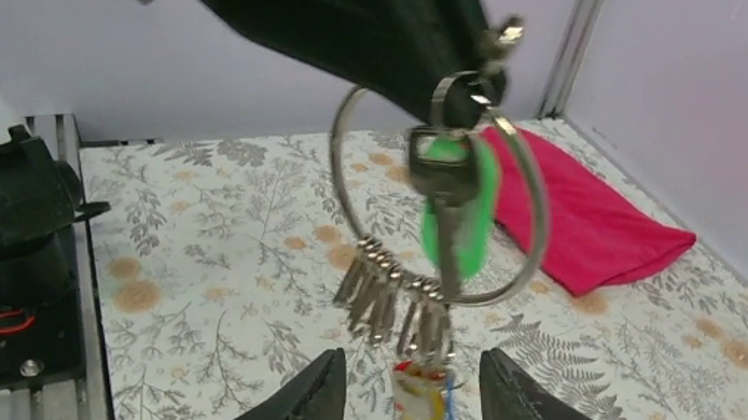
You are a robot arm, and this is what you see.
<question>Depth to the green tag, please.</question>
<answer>~6.7 inches</answer>
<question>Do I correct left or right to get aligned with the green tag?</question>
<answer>right</answer>
